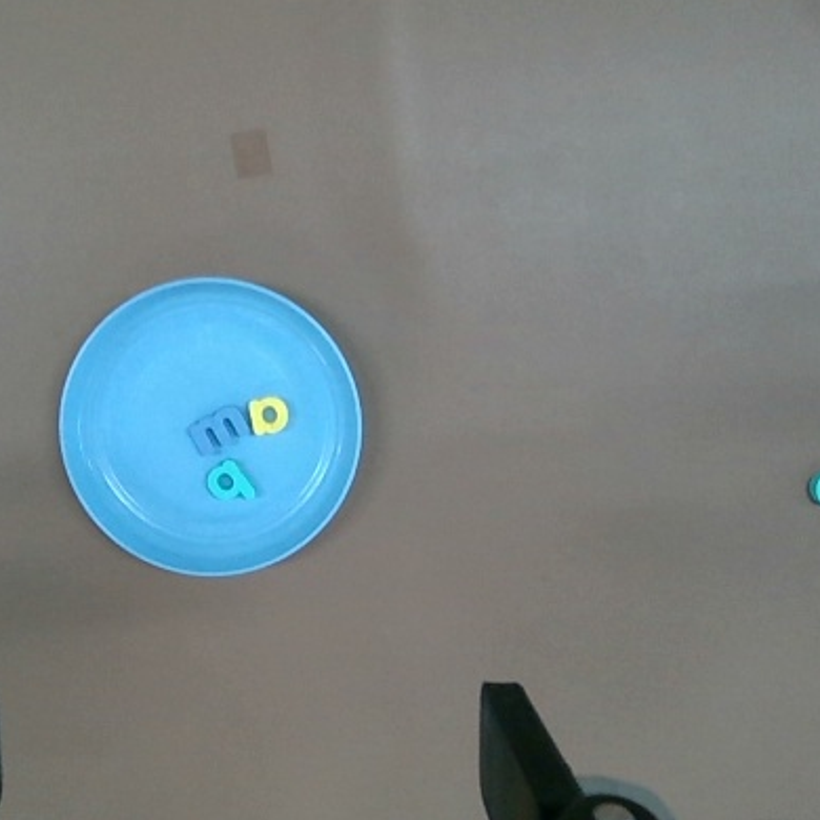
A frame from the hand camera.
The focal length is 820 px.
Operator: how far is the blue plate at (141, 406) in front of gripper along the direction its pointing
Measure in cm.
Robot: 39.1
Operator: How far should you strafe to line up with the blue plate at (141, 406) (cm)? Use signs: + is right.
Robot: -9.4
